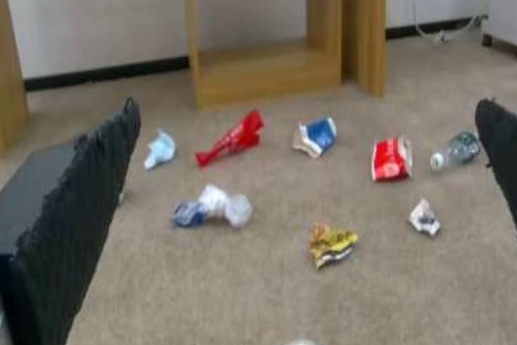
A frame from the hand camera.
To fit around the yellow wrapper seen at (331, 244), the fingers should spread 8.1 centimetres.
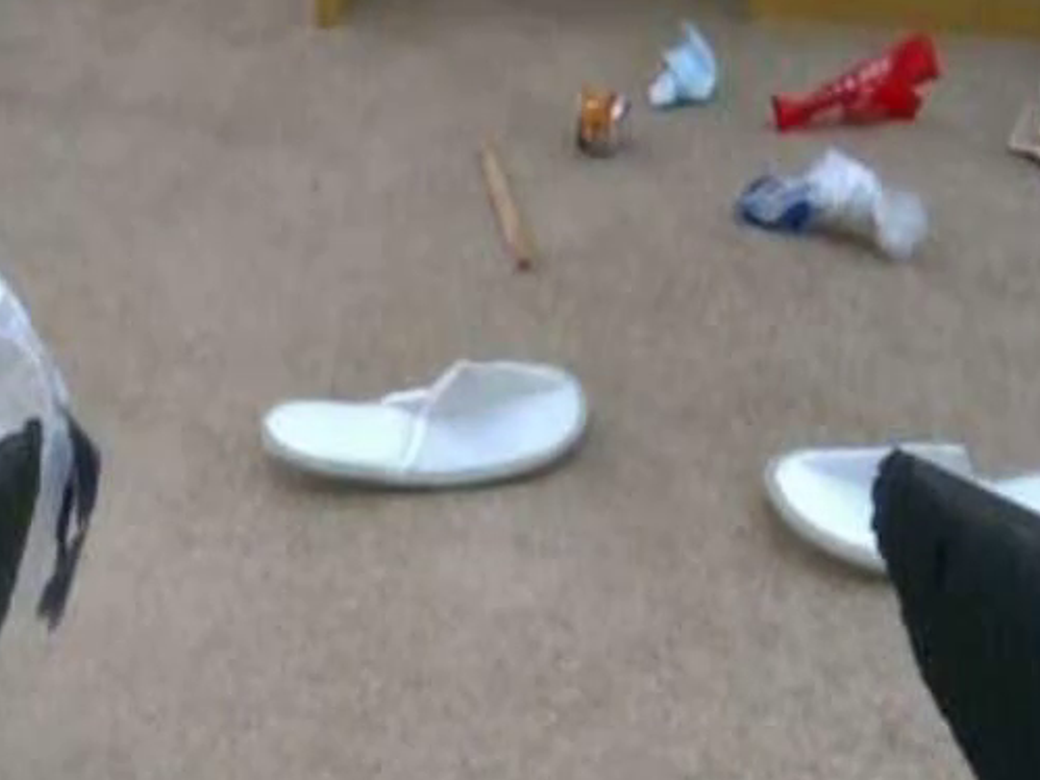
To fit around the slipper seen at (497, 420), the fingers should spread 7.5 centimetres.
